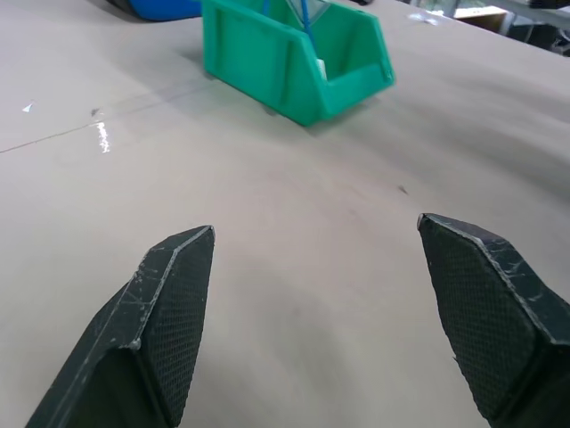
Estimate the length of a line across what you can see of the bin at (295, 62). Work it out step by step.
Actual size ~ 17.8 cm
Edges: (205, 62), (389, 62)
Size in pixels = 389 - 205 = 184 px
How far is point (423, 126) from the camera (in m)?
0.339
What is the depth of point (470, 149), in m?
0.315
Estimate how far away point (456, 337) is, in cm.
8.0
